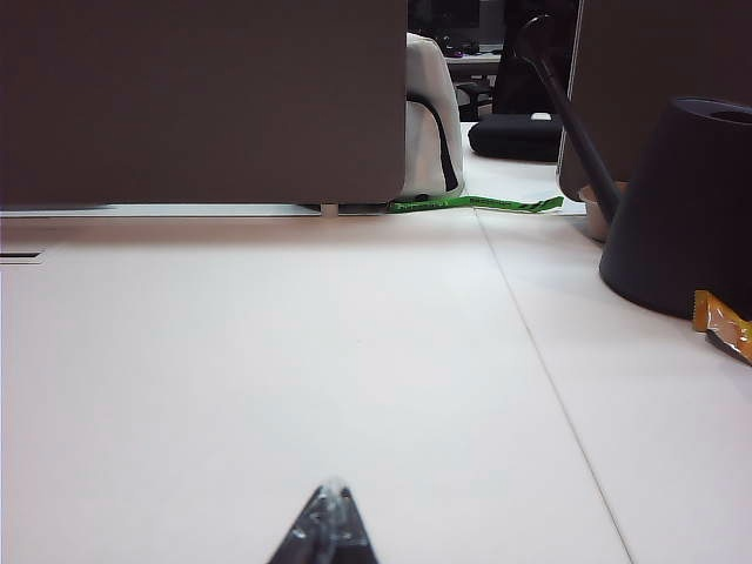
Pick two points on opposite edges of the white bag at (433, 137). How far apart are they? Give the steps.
Physical span ~ 20.1 cm
Edge pixels: (431, 198), (438, 46)
Apparent span = sqrt((438 - 431)**2 + (198 - 46)**2) = 152 px
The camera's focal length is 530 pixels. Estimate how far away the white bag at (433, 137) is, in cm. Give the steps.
Distance = focal length * physical span / apparent span = 530 * 20.1 / 152 = 70.1 cm
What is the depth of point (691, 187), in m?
0.446
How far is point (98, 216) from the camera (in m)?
0.714
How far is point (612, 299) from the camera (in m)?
0.514
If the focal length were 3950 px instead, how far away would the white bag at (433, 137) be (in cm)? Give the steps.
Distance = focal length * physical span / apparent span = 3950 * 20.1 / 152 = 522.3 cm
